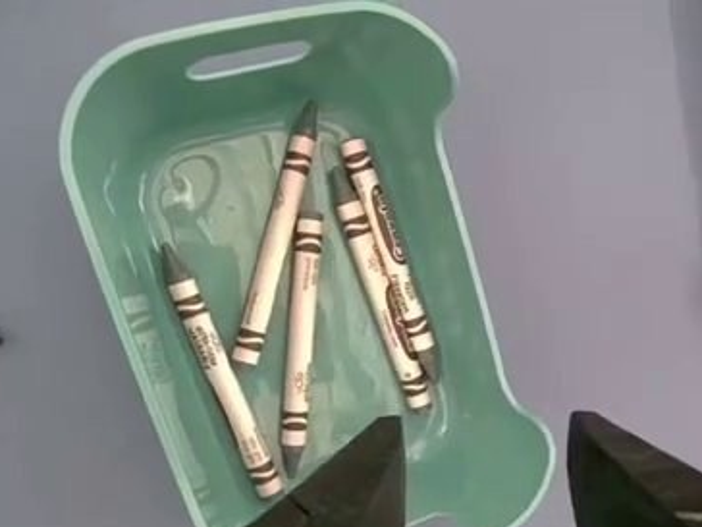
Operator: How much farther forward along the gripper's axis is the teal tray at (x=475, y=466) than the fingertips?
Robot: Roughly 9.6 centimetres ahead of the tips.
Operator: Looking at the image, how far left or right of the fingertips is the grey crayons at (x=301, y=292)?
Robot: 5.3 centimetres left, more or less.
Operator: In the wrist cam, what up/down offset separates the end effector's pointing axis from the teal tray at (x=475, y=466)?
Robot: 6.1 centimetres down in the tool frame.
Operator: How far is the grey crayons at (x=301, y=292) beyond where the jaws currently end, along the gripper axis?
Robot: Still 11.4 centimetres.
